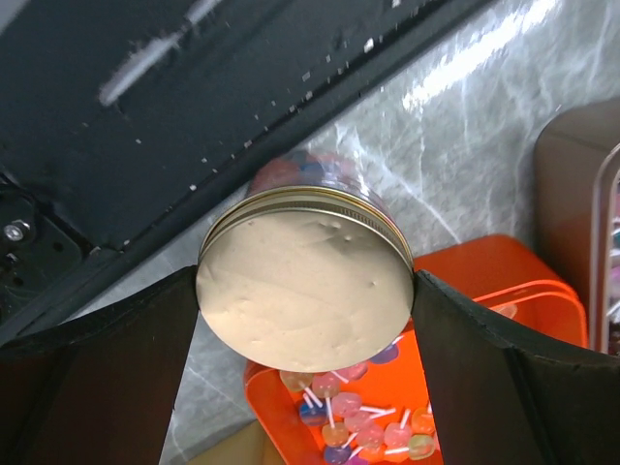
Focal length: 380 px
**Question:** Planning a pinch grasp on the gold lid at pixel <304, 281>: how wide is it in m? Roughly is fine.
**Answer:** Roughly 0.07 metres

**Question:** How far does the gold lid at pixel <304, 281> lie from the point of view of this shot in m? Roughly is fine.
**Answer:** Roughly 0.13 metres

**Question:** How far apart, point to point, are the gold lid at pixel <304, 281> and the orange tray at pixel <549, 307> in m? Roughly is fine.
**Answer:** Roughly 0.16 metres

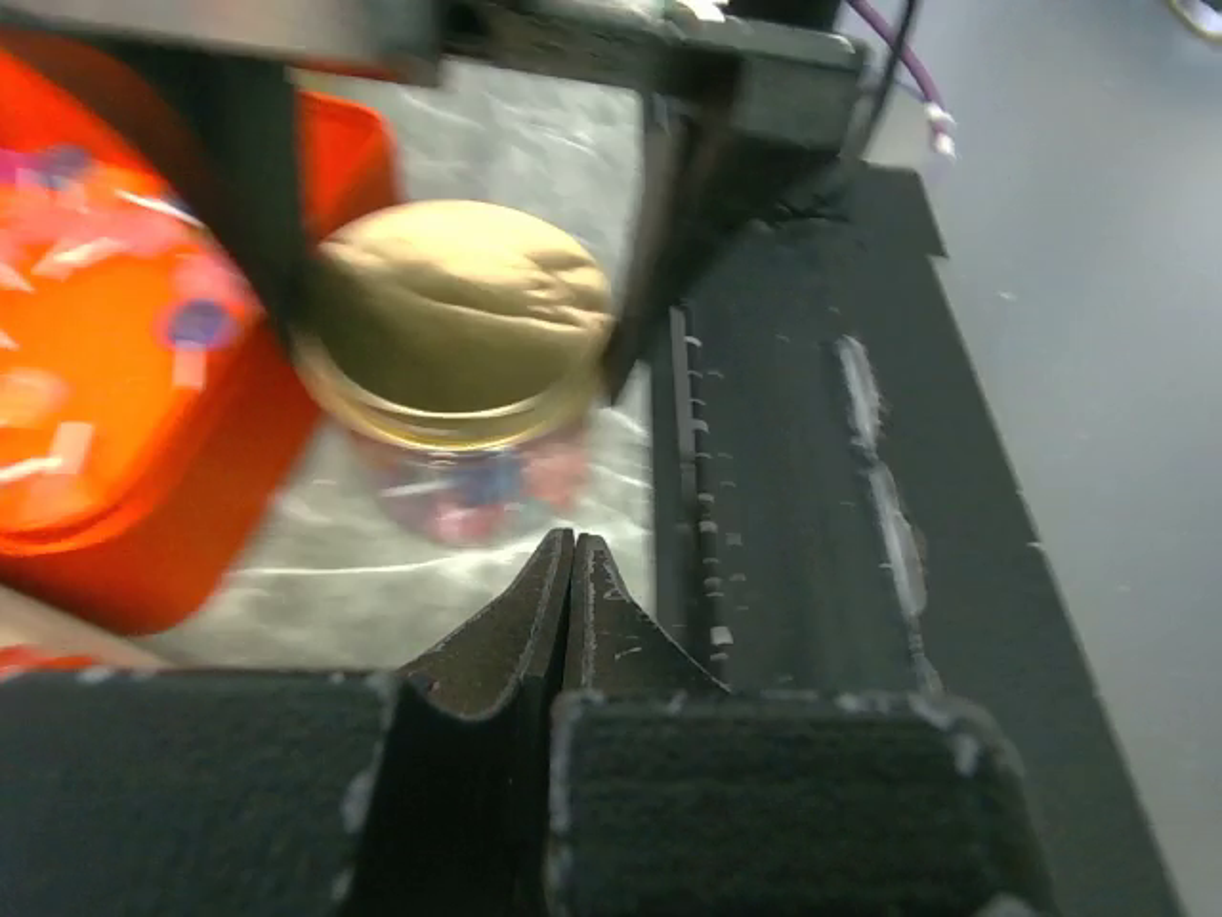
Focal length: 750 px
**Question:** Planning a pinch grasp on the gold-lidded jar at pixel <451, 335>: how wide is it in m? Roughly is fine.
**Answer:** Roughly 0.08 metres

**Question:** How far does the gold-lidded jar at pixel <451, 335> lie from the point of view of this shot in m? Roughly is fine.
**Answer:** Roughly 0.19 metres

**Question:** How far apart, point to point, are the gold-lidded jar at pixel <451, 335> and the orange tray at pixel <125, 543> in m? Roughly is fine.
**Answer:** Roughly 0.09 metres

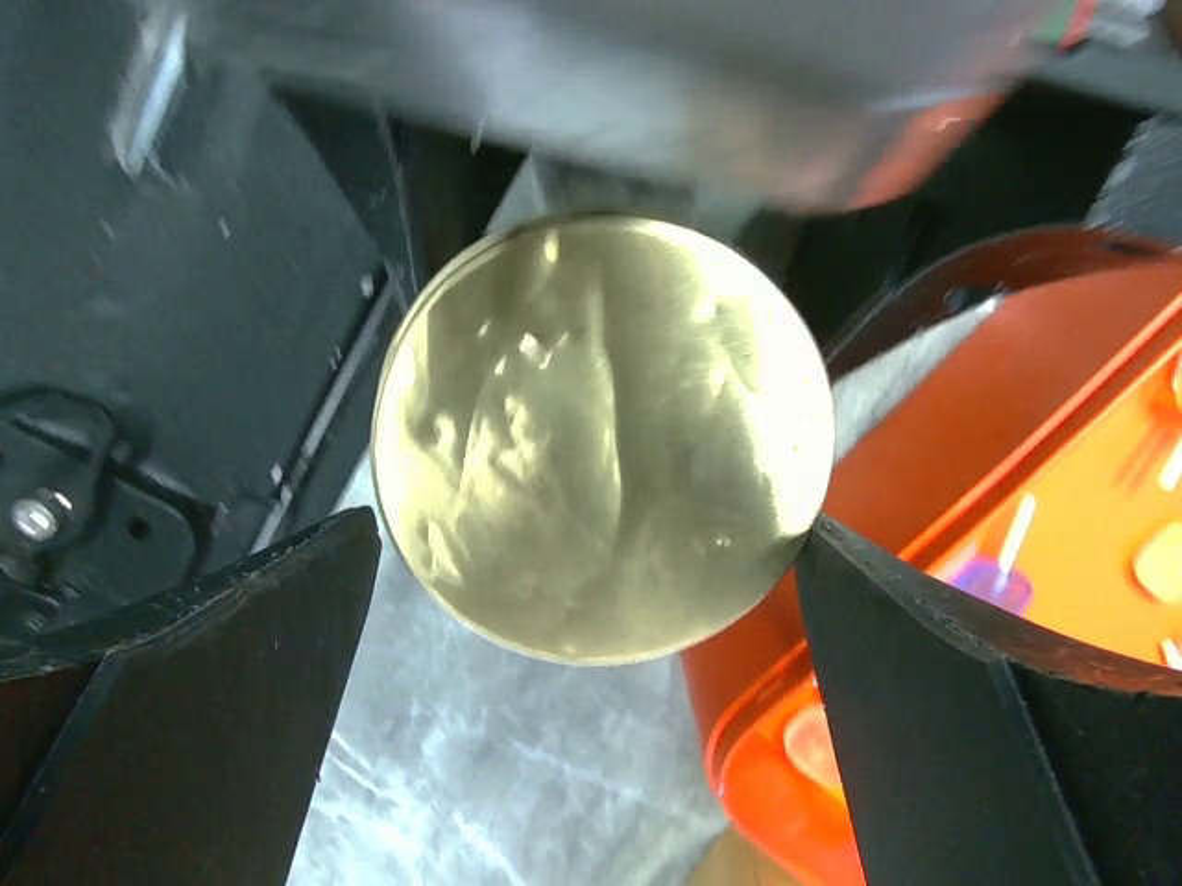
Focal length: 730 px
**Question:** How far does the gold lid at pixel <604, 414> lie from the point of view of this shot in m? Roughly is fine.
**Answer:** Roughly 0.13 metres

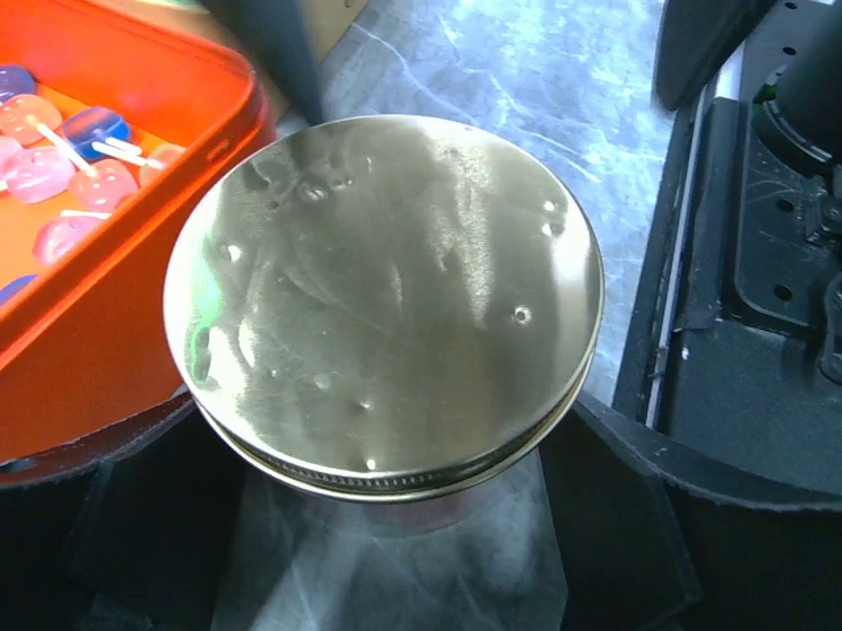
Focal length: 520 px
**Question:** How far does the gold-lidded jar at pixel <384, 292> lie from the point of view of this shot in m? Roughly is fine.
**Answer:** Roughly 0.09 metres

